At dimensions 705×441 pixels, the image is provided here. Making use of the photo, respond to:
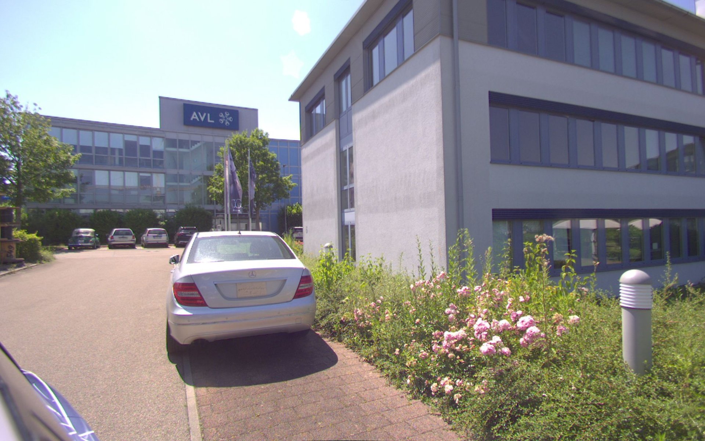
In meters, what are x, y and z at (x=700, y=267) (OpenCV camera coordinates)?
(13.45, 1.77, 13.94)

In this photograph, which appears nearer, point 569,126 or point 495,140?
point 495,140

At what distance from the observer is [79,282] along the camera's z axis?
437 inches

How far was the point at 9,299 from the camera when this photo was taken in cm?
841

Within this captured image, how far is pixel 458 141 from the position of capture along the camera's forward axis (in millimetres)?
9463

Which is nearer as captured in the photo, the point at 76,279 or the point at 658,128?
the point at 76,279

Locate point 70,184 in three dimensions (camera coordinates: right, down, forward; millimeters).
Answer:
(-21017, -2577, 27860)

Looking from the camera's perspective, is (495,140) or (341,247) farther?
(341,247)

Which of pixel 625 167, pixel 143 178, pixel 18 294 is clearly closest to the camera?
pixel 18 294

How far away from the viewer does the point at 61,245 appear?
29.8m

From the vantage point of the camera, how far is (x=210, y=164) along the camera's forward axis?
4437cm

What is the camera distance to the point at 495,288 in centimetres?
993

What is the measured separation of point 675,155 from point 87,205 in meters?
42.4

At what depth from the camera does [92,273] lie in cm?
1352

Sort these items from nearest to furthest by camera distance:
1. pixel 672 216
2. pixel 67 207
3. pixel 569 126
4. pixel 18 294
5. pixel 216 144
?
1. pixel 18 294
2. pixel 569 126
3. pixel 672 216
4. pixel 67 207
5. pixel 216 144

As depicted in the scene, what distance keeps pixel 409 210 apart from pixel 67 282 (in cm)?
1054

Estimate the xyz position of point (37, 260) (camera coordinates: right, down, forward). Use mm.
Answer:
(-14169, 1814, 16761)

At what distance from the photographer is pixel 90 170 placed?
3426 centimetres

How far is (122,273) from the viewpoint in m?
13.2

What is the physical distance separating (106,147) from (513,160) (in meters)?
37.6

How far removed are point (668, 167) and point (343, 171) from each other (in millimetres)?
12593

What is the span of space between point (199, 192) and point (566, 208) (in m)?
37.6

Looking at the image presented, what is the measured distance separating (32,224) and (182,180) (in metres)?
16.2
